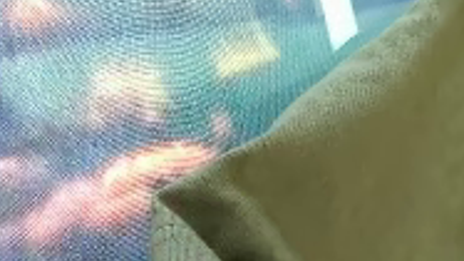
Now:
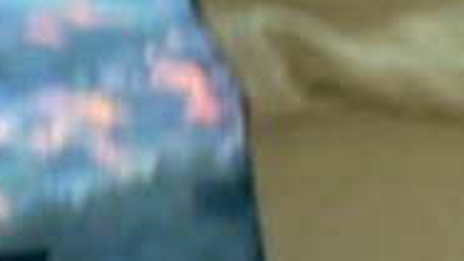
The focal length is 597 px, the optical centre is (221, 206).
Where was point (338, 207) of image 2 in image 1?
out of view
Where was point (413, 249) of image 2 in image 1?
out of view
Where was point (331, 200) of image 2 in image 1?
out of view
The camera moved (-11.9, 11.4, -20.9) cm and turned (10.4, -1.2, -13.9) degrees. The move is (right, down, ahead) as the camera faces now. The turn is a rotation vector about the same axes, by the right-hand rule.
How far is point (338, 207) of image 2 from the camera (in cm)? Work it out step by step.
Match in image 1: out of view, so can't triangulate
Estimated depth: about 37.2 cm
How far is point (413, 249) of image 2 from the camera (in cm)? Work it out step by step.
Match in image 1: out of view, so can't triangulate
Estimated depth: about 40.3 cm
